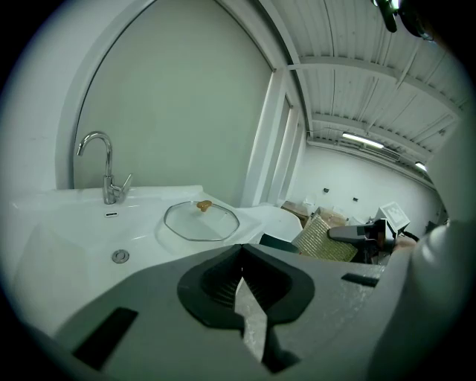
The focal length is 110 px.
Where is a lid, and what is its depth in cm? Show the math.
Position in the image: (201, 221)
Edge pixels: (163, 221), (238, 221)
Apparent size = 238 - 163 = 75 px
Actual size ≈ 30.6 cm
Depth = focal length * actual size / apparent size = 110 * 30.6 / 75 = 44.9 cm
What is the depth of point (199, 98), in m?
0.66
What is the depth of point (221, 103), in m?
0.81
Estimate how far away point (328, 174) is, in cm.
321.9
